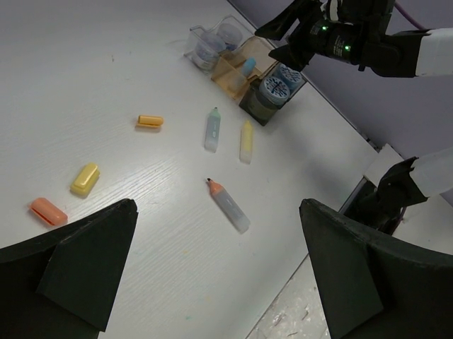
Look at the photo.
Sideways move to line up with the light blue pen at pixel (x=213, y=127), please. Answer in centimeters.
2.1cm to the left
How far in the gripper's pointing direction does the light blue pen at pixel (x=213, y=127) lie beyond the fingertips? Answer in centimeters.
Approx. 31.1cm
